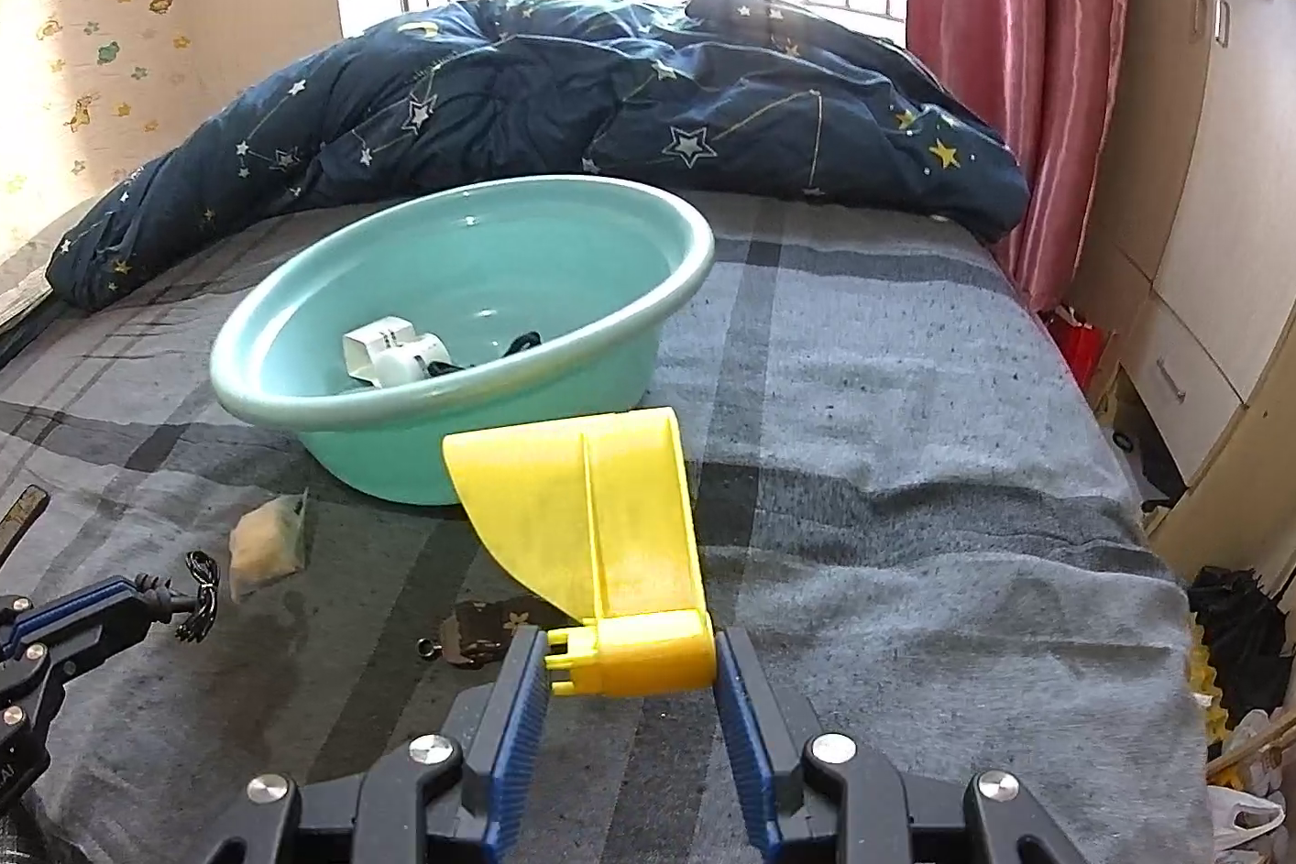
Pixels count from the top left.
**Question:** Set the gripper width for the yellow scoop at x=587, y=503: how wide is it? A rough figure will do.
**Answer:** 5 cm

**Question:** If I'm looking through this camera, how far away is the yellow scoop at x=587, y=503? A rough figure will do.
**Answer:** 13 cm

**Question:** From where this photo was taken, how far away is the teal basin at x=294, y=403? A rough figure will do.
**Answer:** 17 cm

